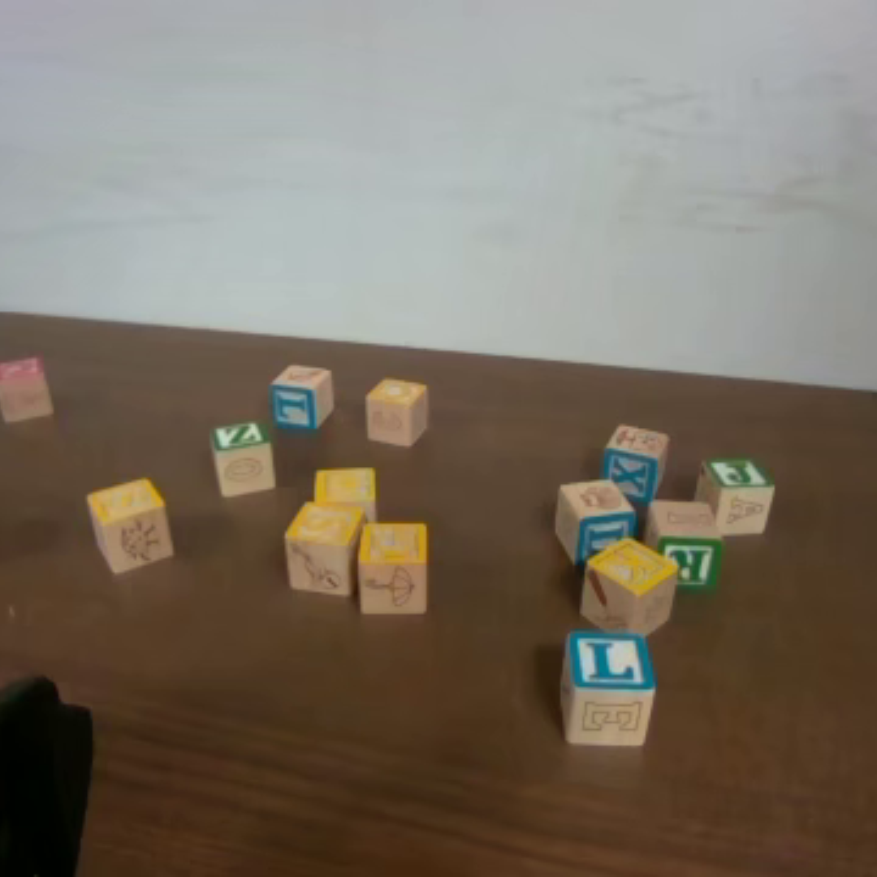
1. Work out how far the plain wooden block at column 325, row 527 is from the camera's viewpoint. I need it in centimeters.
About 37.4 cm.
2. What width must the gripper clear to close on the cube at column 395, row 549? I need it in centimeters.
I'd say 3.0 cm.
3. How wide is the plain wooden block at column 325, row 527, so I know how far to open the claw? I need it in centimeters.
It's about 3.3 cm across.
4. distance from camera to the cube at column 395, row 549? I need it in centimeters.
It's roughly 36.2 cm from the lens.
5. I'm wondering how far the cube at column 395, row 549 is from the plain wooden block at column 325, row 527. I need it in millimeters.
Somewhere around 37 mm.
